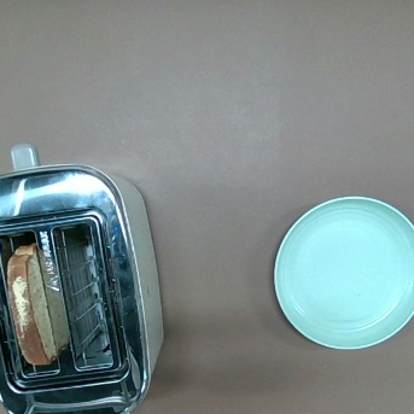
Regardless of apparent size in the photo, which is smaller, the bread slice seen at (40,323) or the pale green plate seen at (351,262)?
The bread slice.

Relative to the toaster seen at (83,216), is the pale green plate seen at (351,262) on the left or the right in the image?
Right.

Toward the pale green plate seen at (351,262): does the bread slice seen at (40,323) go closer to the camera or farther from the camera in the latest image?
Farther.

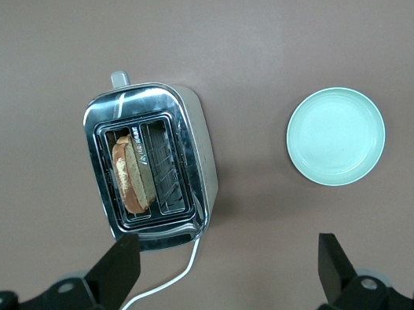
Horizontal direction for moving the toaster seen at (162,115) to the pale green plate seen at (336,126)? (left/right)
Right.

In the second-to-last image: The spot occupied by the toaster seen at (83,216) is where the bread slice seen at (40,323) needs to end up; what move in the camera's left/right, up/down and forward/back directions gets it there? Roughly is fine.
32mm to the right, then 95mm up, then 23mm forward.

